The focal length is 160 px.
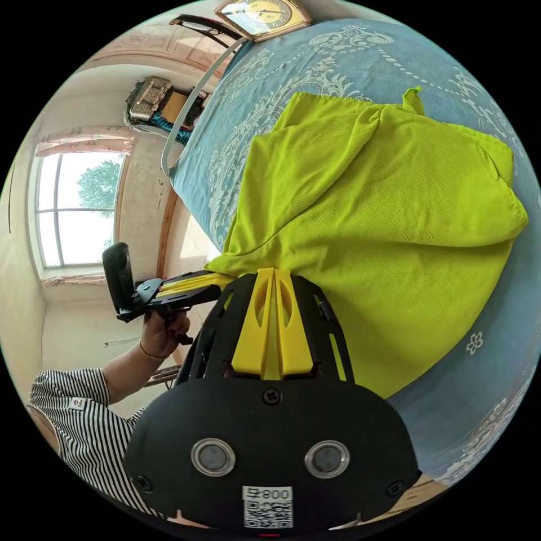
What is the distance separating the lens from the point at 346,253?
0.161 meters

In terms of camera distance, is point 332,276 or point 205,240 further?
point 205,240

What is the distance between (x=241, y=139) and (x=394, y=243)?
441mm

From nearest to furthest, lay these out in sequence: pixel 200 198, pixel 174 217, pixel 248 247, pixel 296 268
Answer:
1. pixel 296 268
2. pixel 248 247
3. pixel 200 198
4. pixel 174 217

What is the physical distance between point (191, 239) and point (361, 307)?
2.526 m

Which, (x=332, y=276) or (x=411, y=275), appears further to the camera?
(x=332, y=276)

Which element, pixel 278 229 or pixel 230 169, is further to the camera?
pixel 230 169

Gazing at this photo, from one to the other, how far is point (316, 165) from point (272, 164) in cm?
8.0

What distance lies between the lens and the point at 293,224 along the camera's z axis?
18.7 centimetres

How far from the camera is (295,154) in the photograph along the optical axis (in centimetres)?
17.7

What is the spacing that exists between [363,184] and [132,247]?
14.241 feet

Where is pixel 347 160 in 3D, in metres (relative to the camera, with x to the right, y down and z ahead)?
(0.078, -0.117, 0.127)

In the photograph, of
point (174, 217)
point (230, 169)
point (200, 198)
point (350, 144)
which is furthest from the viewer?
point (174, 217)

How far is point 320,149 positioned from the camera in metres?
0.157

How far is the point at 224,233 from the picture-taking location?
36.8 centimetres

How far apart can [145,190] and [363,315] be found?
3.913 meters

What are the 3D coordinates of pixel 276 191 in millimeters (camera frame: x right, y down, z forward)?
(6, -113, 201)

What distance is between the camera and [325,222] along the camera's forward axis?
16.4 centimetres

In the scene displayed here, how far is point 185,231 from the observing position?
241.3cm

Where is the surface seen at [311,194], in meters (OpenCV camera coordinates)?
(0.045, -0.092, 0.165)

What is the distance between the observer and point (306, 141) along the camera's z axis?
166 millimetres

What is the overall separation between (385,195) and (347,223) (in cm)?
5.0

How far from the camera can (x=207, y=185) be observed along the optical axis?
1.451 feet
